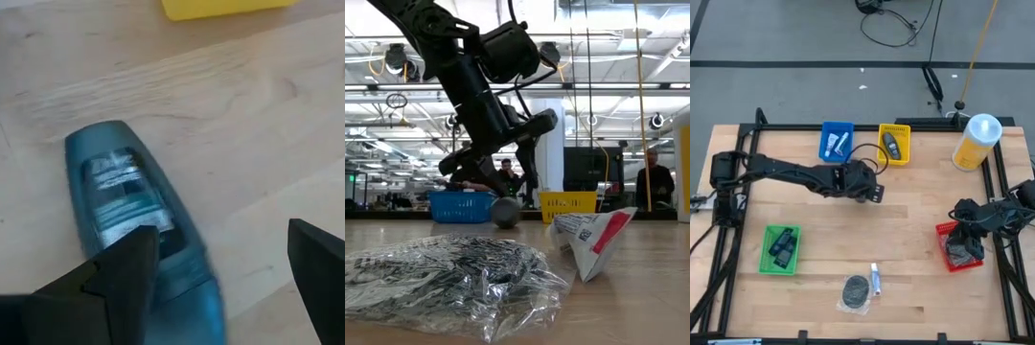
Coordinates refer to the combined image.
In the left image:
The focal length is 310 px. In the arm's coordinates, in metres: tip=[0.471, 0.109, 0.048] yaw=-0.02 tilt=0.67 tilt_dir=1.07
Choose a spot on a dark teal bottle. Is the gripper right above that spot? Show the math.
Dark teal bottle: at (129, 206)
Spot straight below the gripper: (200, 232)
Error right in the image ≈ -0.030 m
Error up in the image ≈ 0.009 m
Image right, in the arm's axes = (cos(yaw), sin(yaw)) = (cos(-0.02), sin(-0.02)) = (1.000, -0.020)
Image up, in the arm's axes = (-sin(yaw), cos(yaw)) = (0.020, 1.000)
Move = error right × image right + error up × image up = -0.030 × (1.000, -0.020) + 0.009 × (0.020, 1.000) = (-0.030, 0.010) m
New position = tip + move = (0.471, 0.109) + (-0.030, 0.010) = (0.441, 0.119) m
Length of the move = √((-0.030)² + 0.010²) = 0.032 m
Lined up (within 0.02 m)? 0.032 ≥ 0.02, so no
